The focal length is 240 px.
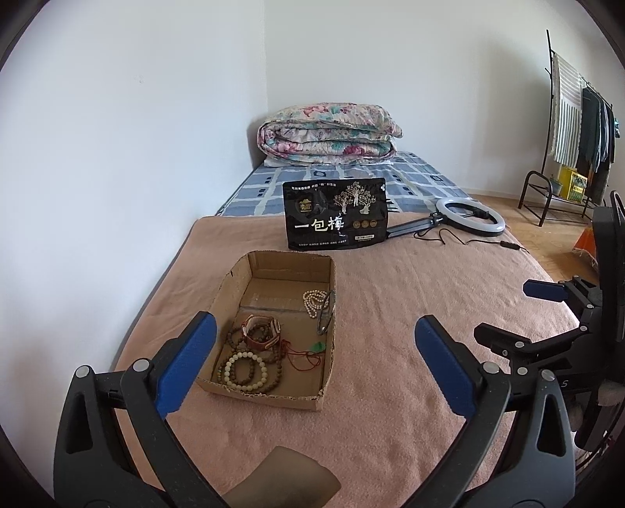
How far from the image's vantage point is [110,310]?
1.008ft

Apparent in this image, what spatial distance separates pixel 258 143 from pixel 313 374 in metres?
1.096

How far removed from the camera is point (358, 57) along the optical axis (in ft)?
4.051

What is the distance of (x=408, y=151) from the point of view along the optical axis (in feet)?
5.215

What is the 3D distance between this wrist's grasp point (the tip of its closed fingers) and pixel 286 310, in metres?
0.274

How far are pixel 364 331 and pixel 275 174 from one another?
3.061ft

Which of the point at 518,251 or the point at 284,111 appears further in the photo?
the point at 284,111

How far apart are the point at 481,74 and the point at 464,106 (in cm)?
36.2

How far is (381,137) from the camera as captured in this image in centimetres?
110.9

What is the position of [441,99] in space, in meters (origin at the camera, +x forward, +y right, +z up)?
(1.347, 0.942, 1.076)

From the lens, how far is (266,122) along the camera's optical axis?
104.1 centimetres

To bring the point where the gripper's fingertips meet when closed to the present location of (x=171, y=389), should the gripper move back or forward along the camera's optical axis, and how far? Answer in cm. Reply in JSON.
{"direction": "back", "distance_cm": 6.7}

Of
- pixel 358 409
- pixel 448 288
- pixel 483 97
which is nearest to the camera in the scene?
pixel 358 409

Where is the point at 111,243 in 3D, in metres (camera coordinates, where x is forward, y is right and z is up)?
(0.325, -0.367, 0.005)

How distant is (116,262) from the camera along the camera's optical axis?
1.111 ft

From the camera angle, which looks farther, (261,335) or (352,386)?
(261,335)

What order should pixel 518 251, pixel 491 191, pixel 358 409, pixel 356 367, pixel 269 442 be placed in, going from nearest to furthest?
pixel 269 442, pixel 358 409, pixel 356 367, pixel 518 251, pixel 491 191

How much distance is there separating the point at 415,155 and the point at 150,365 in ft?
5.639

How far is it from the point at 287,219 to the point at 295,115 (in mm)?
790

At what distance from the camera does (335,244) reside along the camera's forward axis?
546 millimetres

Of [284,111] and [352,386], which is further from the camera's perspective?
[284,111]

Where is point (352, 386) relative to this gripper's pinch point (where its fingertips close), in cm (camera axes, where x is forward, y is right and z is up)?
(14.8, 5.3, -15.2)

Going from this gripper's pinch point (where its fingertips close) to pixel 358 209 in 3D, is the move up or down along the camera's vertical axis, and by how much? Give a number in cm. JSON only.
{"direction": "up", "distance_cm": 11.8}

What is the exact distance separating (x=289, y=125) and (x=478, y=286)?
104.9 centimetres

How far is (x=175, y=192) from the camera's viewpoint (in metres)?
0.538

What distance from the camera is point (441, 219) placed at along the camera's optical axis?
2.067 feet

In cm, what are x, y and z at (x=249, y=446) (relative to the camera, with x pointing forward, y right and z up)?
(20.8, -7.7, -24.3)
